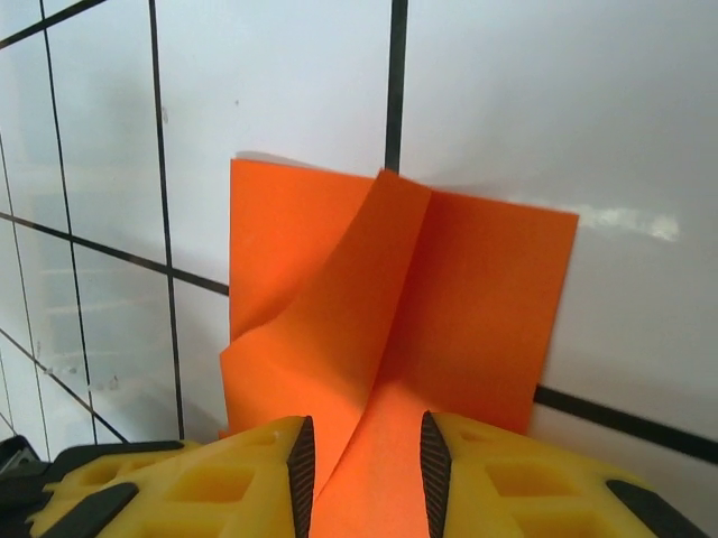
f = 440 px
Question: What's the z-distance of the folded orange paper at [449, 303] from the camera?
Answer: 9.3 cm

Question: From the point at [513, 385], how far is the folded orange paper at [449, 303]?
Answer: 2.0 cm

Question: How far is the point at [219, 275] from me, looking through this camera?
Answer: 14.6 cm

Question: Which is further into the scene, the point at [656, 291] or the point at [416, 187]?
Answer: the point at [416, 187]

Question: Please determine how far apart the point at [416, 187] and the point at [334, 319] are.
Answer: 3.7 cm

Question: Distance of the point at [513, 385] from the lens?
Answer: 8.7 cm

Question: What depth does the camera see the point at [254, 150] at?
Answer: 12.5 cm

